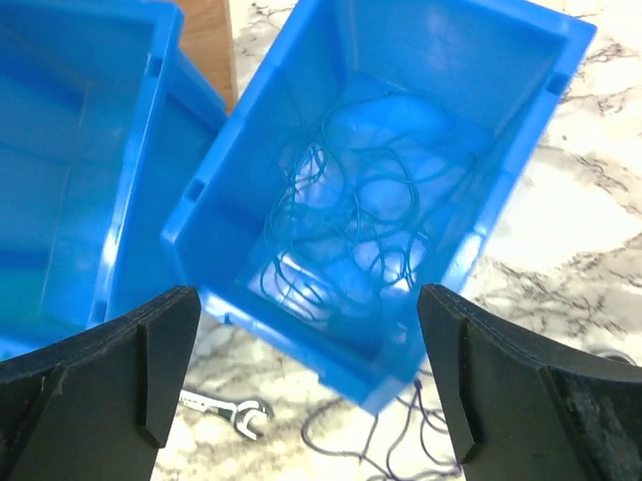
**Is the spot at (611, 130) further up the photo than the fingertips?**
yes

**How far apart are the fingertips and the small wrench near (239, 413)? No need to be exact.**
20cm

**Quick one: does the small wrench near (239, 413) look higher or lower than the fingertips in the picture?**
lower

